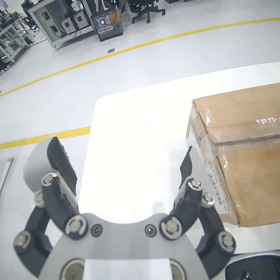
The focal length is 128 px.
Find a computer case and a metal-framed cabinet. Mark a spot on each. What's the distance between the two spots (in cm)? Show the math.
Computer case: at (108, 25), depth ≈ 217.6 cm
Metal-framed cabinet: at (63, 21), depth ≈ 237.9 cm
Difference in the image plane ≈ 100.6 cm
Depth difference = 237.9 − 217.6 = 20.3 cm
Total distance = √(difference in the image plane² + depth difference²) = √(100.6² + 20.3²) = 102.6 cm
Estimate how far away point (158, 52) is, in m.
1.697
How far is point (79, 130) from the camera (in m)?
1.413
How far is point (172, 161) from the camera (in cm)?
38.5
